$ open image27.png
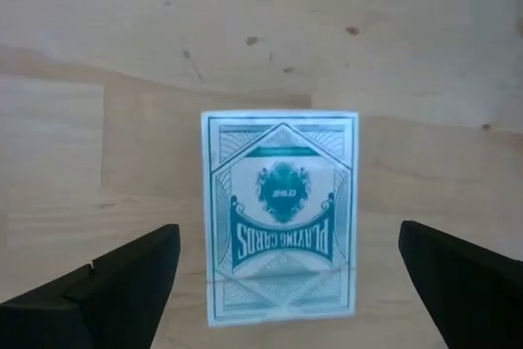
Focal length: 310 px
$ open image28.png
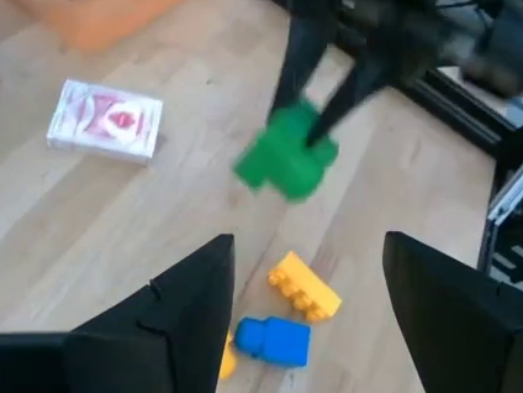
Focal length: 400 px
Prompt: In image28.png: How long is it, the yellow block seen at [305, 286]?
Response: Around 6.5 cm.

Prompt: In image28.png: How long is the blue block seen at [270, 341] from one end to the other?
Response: Around 6.2 cm.

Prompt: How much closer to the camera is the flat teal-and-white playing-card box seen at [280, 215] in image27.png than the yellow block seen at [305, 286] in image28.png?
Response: 22.1 cm.

